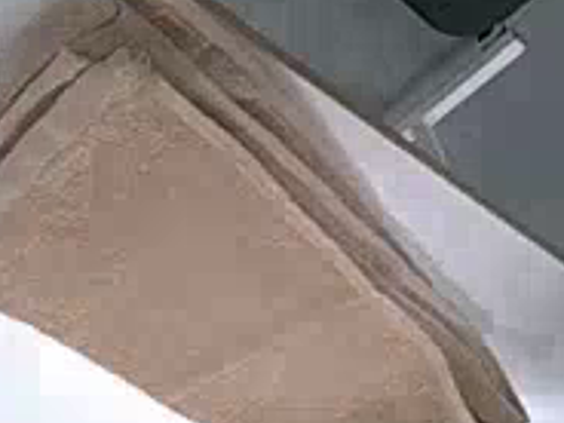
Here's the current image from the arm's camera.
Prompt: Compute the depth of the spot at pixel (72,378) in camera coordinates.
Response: Somewhere near 42.1 centimetres.

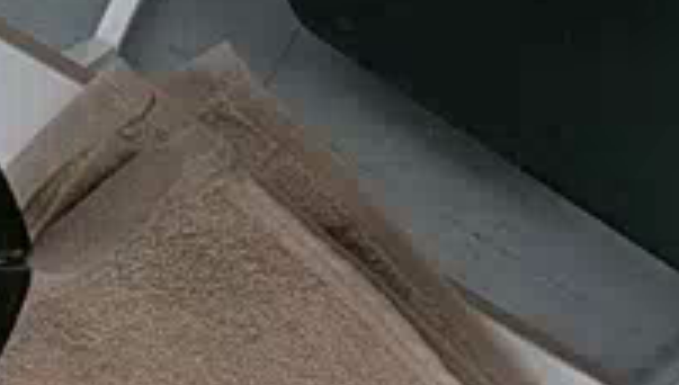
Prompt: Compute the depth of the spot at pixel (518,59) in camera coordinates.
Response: Somewhere near 69.2 centimetres.

